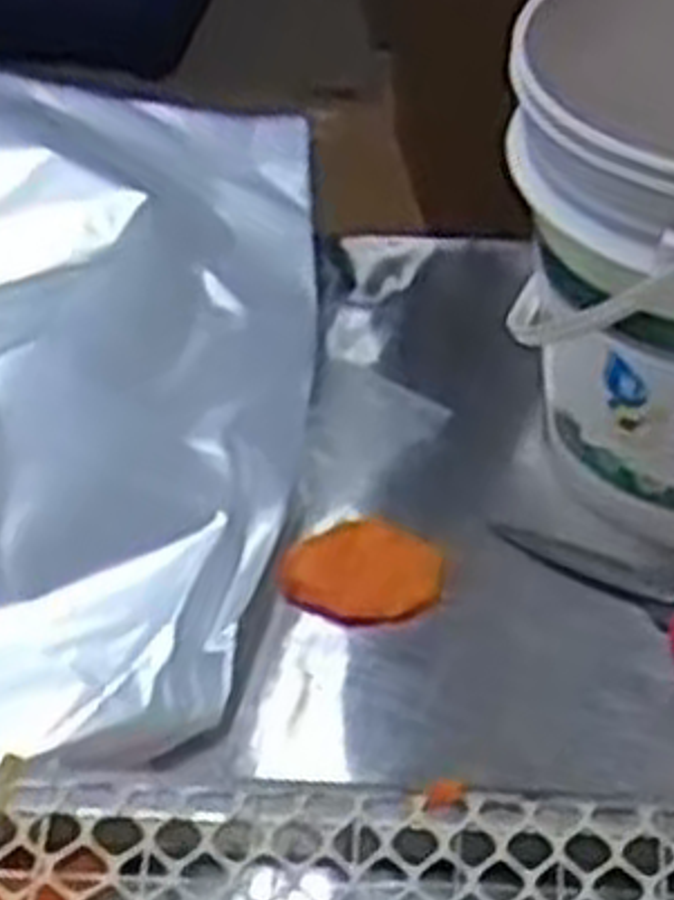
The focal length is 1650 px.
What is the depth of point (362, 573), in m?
0.65
